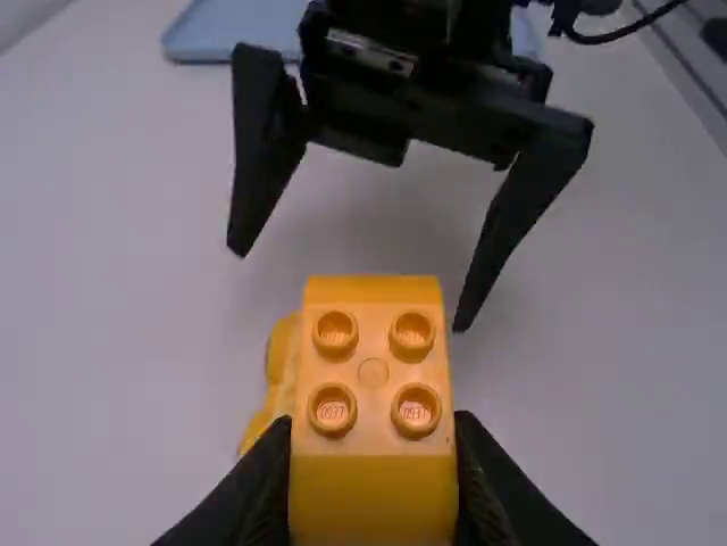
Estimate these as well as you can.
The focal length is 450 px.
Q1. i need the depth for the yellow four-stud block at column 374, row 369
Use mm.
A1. About 92 millimeters

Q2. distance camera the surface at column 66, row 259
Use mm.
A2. About 273 millimeters

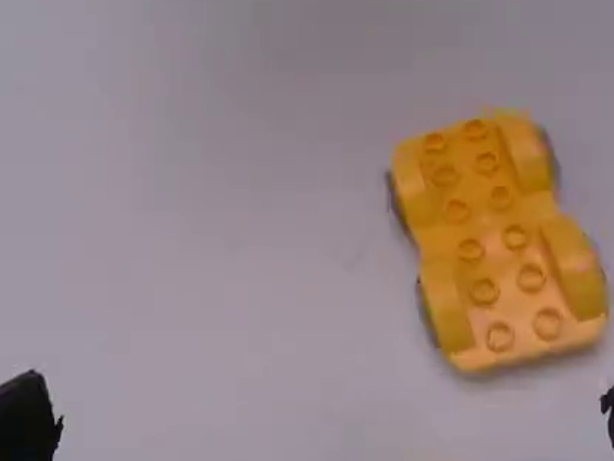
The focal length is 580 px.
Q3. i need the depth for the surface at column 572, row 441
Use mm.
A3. About 187 millimeters

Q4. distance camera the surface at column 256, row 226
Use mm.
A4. About 264 millimeters

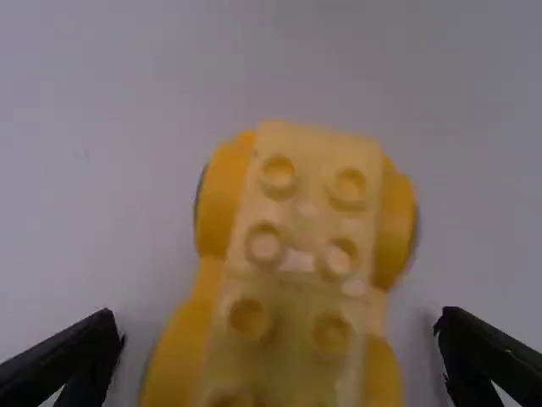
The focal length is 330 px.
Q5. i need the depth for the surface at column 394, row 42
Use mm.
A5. About 147 millimeters

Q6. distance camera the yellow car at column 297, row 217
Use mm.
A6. About 77 millimeters

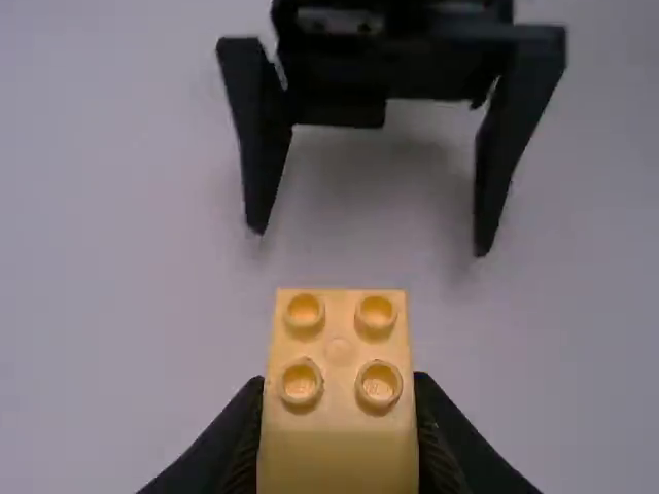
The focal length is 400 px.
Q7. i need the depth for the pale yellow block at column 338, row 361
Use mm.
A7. About 88 millimeters

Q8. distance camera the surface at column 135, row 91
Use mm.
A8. About 285 millimeters

